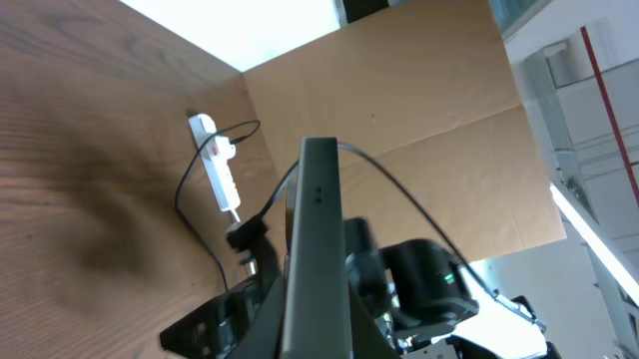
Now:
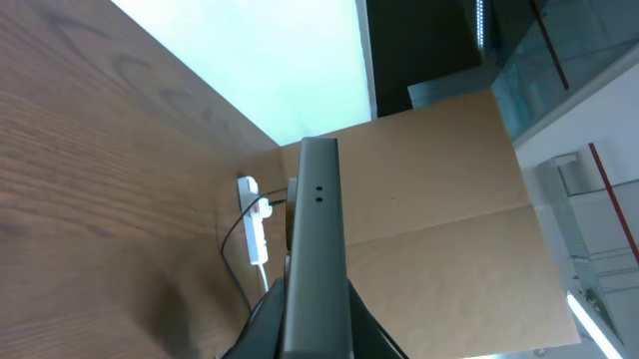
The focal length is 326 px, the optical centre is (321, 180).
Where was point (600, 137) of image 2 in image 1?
[594, 18]
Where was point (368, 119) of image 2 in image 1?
[337, 26]
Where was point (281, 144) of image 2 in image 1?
[242, 69]
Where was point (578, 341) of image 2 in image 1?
[565, 236]
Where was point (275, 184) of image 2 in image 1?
[237, 118]
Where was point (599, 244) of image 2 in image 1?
[584, 134]
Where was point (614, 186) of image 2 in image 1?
[603, 72]
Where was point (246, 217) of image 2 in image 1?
[205, 161]
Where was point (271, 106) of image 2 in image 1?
[215, 23]
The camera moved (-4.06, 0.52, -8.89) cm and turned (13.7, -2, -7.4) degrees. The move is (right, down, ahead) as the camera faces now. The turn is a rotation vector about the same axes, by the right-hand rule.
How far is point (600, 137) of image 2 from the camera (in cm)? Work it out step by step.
Match in image 1: (594, 18)
Lens distortion: small
Corrected for the turn = (594, 18) rotated by (-13.7, 2, 7.4) degrees = (606, 137)
Parallax in x = 606 - 600 = 6 px, too small to triangulate
Estimated depth ≈ 234.6 cm
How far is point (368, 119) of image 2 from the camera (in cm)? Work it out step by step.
Match in image 1: (337, 26)
Lens distortion: small
Corrected for the turn = (337, 26) rotated by (-13.7, 2, 7.4) degrees = (360, 116)
Parallax in x = 360 - 368 = -8 px, too small to triangulate
Estimated depth ≈ 116.5 cm
